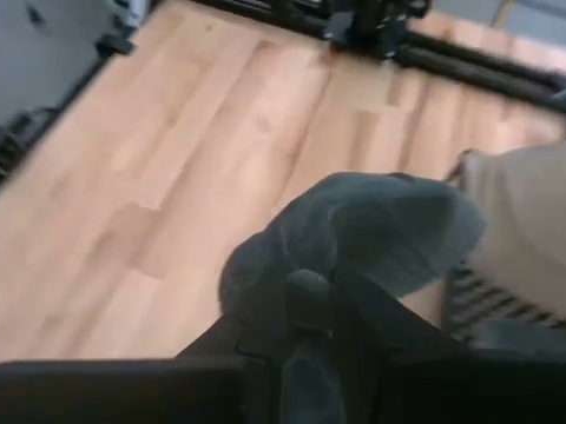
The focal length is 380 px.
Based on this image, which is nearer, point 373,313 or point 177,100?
point 373,313

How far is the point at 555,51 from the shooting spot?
72.6cm

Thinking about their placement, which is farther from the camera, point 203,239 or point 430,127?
point 430,127

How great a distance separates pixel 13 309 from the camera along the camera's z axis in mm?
403

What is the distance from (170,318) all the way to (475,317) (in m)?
0.30

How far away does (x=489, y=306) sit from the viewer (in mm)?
319

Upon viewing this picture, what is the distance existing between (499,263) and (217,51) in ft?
1.73

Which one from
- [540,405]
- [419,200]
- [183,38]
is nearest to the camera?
[540,405]

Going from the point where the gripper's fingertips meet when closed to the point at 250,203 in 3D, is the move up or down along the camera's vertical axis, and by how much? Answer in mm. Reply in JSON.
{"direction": "up", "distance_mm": 31}

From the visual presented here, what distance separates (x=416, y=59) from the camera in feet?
2.15

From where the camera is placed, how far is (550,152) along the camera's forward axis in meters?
0.31

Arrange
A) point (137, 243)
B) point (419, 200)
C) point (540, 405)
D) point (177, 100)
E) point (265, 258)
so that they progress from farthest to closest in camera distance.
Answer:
point (177, 100) > point (137, 243) > point (419, 200) > point (265, 258) > point (540, 405)

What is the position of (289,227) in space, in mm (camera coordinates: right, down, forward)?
(2, 5, 129)

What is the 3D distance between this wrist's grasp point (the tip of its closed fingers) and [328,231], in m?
0.02

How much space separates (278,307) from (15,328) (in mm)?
440

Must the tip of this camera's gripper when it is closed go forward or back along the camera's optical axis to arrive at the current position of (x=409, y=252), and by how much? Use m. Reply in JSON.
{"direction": "forward", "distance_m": 0.043}

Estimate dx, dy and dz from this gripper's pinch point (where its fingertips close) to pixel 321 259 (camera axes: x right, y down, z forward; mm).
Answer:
(6, -5, 10)

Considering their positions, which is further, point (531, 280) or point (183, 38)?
point (183, 38)

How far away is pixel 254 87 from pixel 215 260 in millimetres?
294

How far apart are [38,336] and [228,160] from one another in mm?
306

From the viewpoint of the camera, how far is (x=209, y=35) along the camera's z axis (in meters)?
0.65

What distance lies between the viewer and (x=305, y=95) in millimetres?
604

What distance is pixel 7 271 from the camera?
421 millimetres

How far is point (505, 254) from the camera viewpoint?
0.31 meters

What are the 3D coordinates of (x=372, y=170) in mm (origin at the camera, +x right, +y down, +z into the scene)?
(125, -59, 549)

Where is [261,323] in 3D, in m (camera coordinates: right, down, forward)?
(-0.004, 0.020, 0.069)

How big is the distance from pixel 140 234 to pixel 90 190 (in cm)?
9.6
